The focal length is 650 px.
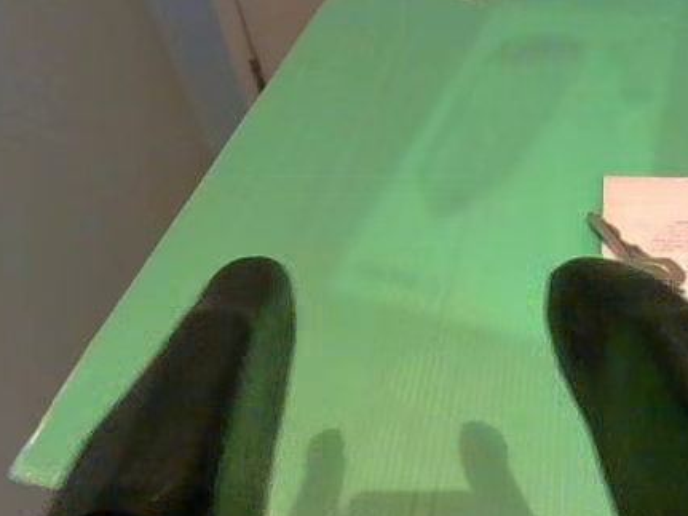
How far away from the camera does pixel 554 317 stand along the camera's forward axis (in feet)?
0.331

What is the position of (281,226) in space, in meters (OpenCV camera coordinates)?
(-0.032, -0.017, 0.341)

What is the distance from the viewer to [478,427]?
0.239 metres

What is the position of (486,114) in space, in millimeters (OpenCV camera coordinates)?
(83, -84, 374)

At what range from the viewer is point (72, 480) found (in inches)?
2.47

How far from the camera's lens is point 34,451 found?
27.1 centimetres

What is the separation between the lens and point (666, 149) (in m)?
0.324

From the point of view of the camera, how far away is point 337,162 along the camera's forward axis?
37.0 centimetres

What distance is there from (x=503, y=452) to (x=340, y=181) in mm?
178

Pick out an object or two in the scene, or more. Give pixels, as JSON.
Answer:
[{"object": "keys", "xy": [637, 254]}]

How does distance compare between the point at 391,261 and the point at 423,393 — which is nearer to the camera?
the point at 423,393

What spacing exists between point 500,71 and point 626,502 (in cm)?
36.4

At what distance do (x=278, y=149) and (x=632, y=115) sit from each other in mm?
203

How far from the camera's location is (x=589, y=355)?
88mm

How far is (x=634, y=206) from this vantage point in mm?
296

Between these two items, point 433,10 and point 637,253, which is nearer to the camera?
point 637,253

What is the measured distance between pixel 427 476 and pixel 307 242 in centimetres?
13.8

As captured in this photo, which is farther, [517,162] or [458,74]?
[458,74]
